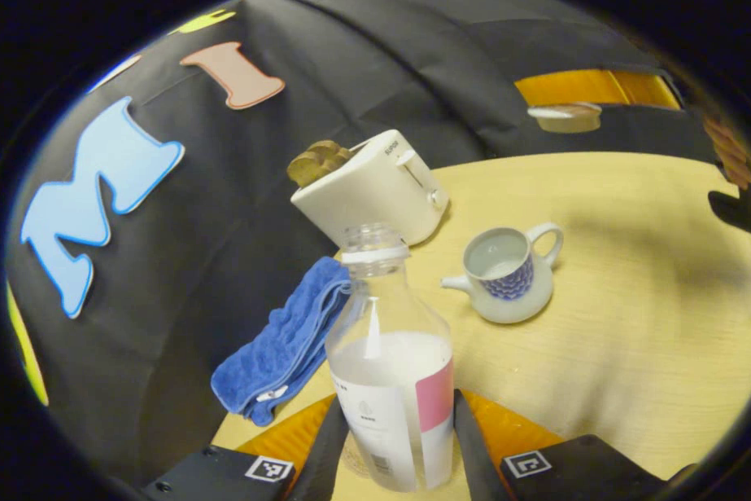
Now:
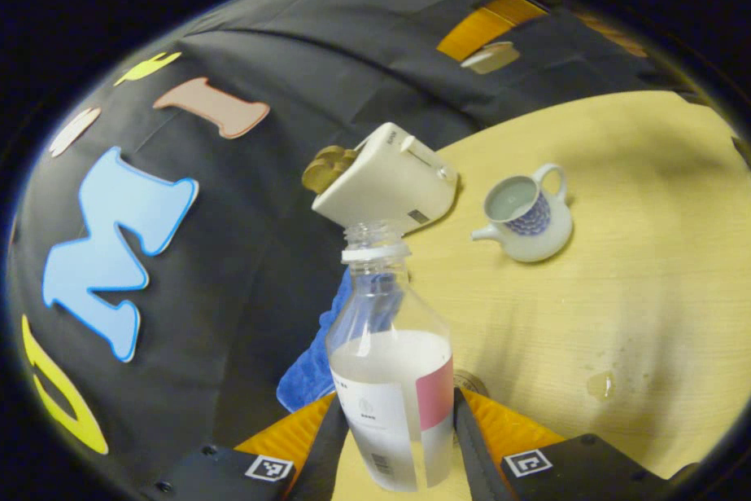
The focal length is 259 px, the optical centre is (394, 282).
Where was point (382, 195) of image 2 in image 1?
[364, 206]
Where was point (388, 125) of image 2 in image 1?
[393, 133]
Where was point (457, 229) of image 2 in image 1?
[430, 263]
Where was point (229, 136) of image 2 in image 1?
[234, 106]
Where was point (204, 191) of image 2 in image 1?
[188, 158]
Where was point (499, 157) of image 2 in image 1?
[497, 193]
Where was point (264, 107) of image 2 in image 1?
[280, 84]
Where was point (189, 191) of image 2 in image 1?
[173, 155]
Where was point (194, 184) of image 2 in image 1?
[181, 149]
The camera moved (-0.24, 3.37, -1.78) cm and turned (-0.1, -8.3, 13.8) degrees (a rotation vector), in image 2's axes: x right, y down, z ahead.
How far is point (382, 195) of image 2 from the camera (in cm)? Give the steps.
Same point in image 1: (364, 206)
Lens distortion: too large to triangulate
Depth ≈ 33.6 cm
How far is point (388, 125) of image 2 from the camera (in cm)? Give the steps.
Same point in image 1: (393, 133)
Lens distortion: too large to triangulate
Depth ≈ 30.7 cm
